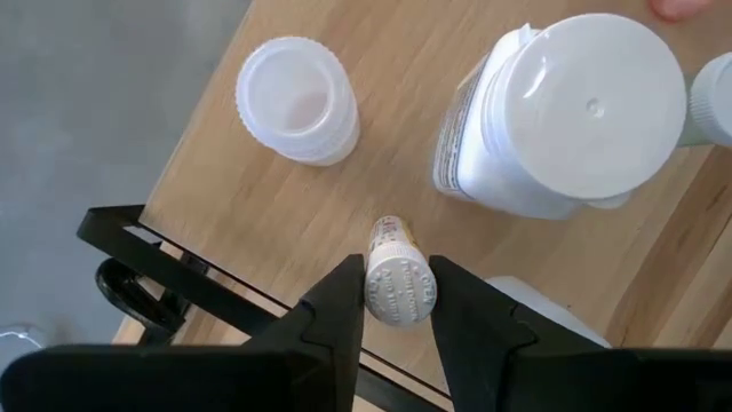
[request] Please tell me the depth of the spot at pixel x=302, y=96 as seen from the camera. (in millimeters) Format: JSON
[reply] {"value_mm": 101}
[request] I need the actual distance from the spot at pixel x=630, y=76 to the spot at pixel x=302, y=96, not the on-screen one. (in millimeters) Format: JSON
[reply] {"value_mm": 76}
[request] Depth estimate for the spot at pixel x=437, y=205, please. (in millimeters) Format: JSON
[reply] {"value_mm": 161}
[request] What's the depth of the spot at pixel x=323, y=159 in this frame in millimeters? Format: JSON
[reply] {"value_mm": 140}
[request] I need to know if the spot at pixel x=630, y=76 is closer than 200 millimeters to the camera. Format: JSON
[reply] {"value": true}
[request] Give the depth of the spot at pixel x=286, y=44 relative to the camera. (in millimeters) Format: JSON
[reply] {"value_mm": 98}
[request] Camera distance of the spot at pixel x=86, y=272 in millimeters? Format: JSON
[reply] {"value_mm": 1178}
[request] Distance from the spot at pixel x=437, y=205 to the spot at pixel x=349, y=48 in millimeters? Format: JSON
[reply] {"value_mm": 77}
